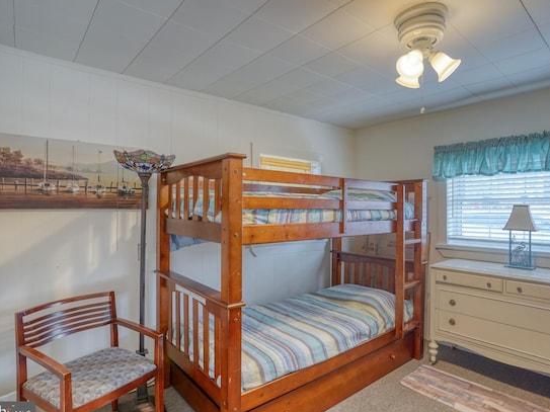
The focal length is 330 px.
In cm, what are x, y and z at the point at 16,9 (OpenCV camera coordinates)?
(-131, -100, 173)

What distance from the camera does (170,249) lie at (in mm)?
2537

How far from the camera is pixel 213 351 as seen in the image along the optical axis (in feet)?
6.54

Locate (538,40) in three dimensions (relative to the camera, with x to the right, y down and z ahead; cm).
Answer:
(156, -98, 188)

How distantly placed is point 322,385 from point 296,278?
1468mm

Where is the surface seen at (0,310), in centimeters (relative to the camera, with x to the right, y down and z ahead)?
(-171, 65, 213)

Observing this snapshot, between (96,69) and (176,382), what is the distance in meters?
2.34

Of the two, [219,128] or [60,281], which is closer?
[60,281]

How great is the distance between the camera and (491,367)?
277 cm

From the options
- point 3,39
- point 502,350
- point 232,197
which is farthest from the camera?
point 502,350

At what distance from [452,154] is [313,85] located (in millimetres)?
1589

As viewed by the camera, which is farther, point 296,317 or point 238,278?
point 296,317

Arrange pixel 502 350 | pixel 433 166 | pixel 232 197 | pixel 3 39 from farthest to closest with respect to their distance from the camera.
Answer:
pixel 433 166 → pixel 502 350 → pixel 3 39 → pixel 232 197

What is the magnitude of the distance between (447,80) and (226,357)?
252 cm

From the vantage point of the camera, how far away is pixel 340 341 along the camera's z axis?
88.6 inches

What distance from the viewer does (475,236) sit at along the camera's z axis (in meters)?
3.12

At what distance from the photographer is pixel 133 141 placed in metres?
2.61

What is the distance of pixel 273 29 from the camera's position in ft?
6.06

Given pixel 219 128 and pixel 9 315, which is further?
pixel 219 128

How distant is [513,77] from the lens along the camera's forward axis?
243cm

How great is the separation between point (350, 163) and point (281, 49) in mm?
2356

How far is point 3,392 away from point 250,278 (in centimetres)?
188

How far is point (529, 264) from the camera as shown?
103 inches
